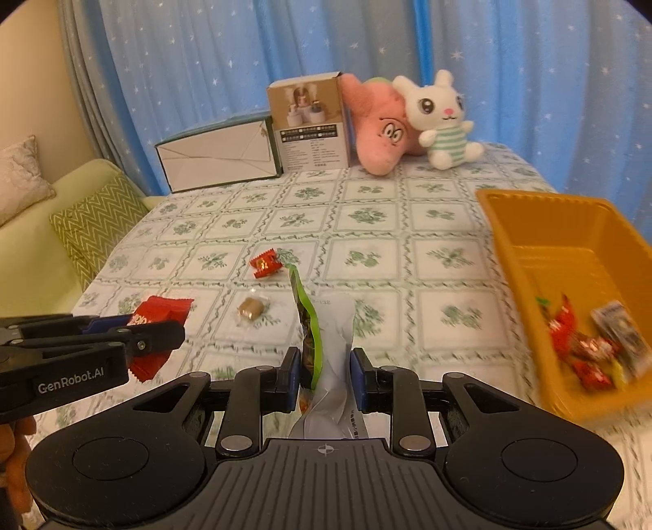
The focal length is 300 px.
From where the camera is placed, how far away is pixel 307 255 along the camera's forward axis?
0.36 m

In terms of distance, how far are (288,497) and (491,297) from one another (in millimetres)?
284

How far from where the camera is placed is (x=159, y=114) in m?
0.97

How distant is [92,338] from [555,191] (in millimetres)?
599

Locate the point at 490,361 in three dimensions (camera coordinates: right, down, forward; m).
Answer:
(0.136, 0.065, 0.220)

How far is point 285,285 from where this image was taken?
12.98 inches

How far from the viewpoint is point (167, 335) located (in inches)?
6.41

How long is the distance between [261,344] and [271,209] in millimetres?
254

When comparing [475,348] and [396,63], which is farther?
[396,63]

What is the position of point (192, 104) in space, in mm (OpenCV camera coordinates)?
(-465, -627, 877)

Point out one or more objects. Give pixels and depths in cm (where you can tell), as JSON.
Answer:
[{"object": "orange bin", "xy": [579, 261], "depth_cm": 27.7}, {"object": "green-edged white packet", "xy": [326, 338], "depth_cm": 13.2}, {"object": "pale green sofa", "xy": [45, 245]}, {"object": "zigzag cushion", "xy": [96, 220], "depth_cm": 94.0}]

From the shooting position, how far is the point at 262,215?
45.1 centimetres

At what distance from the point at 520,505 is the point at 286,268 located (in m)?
0.33

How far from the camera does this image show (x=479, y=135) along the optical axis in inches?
24.01

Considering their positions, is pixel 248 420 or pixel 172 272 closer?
pixel 248 420

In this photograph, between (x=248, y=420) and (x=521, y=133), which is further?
(x=521, y=133)

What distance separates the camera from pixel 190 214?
1.652ft

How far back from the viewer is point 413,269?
12.45 inches
